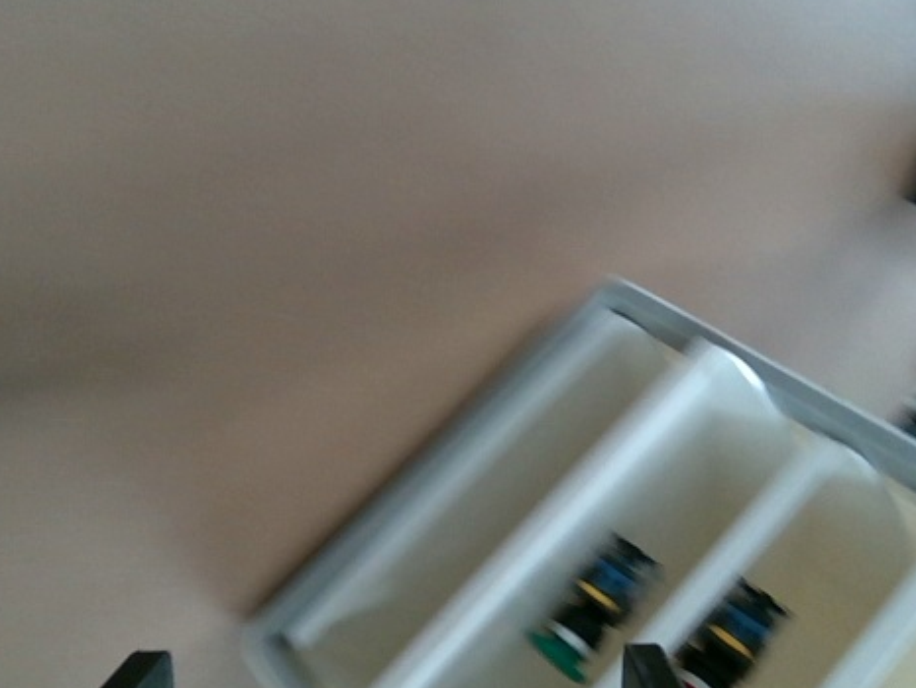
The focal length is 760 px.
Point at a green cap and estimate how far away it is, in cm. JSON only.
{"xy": [582, 628], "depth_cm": 39.6}
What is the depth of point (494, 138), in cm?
32.3
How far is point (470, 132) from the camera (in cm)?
31.2
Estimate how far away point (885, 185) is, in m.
0.678
